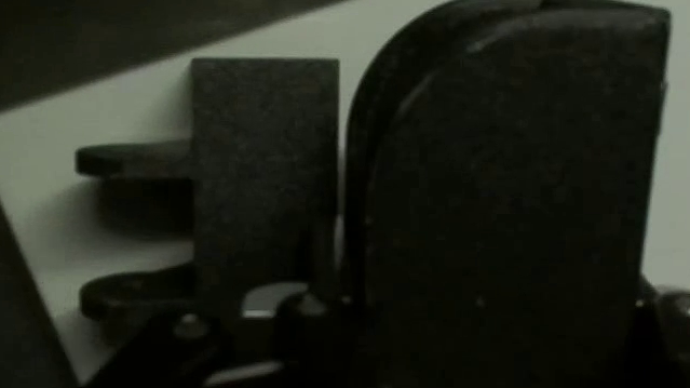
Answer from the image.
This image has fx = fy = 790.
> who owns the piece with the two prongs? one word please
unknown
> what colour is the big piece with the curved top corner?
it's black, or a very dark grey.
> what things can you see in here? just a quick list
a rounded block, a two-pronged bracket, a pale flat surface, parts of a gripper
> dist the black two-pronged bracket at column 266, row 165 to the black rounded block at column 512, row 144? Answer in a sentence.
A string stretched from the black two-pronged bracket at column 266, row 165 to the black rounded block at column 512, row 144 would measure 2.9 in.
